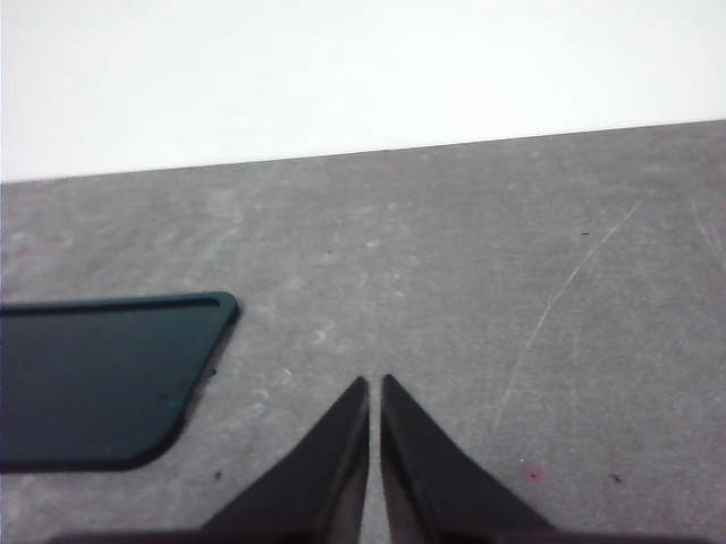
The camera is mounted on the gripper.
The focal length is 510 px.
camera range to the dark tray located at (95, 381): 338 millimeters
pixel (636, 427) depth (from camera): 265 millimeters
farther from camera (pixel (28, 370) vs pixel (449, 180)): Pixel (449, 180)
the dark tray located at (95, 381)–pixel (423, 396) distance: 215 millimeters
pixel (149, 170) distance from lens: 747 millimeters
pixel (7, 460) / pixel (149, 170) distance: 539 millimeters
